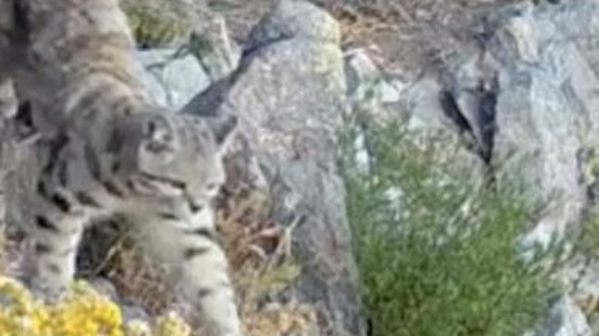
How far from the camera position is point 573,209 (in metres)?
10.4

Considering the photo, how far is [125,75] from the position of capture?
8.46 meters

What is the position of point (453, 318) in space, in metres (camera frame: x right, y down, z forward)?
(0.50, 0.49, 8.74)

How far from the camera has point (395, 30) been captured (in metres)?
11.0

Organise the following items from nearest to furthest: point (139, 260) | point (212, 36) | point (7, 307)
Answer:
point (7, 307) < point (139, 260) < point (212, 36)

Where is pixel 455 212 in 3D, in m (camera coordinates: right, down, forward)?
(0.51, 0.15, 8.90)

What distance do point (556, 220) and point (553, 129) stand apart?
0.38 m

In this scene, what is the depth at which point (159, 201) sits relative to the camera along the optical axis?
7898 millimetres

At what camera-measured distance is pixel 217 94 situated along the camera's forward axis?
30.5ft

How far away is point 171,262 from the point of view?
8.03 m

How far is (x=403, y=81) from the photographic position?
10655 millimetres

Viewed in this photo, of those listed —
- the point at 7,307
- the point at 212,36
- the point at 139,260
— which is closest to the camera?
the point at 7,307

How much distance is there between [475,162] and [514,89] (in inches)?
19.2

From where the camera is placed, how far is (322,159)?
9.28 metres

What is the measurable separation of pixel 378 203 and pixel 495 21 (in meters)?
2.20

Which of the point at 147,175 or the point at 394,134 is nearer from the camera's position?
the point at 147,175

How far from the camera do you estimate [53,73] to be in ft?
27.8

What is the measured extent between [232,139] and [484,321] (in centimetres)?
111

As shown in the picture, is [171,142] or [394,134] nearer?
[171,142]

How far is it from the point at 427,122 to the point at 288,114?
110 centimetres

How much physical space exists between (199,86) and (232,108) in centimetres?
46

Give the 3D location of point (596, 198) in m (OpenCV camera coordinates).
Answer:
(1.15, 0.12, 10.49)

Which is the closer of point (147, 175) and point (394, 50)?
point (147, 175)
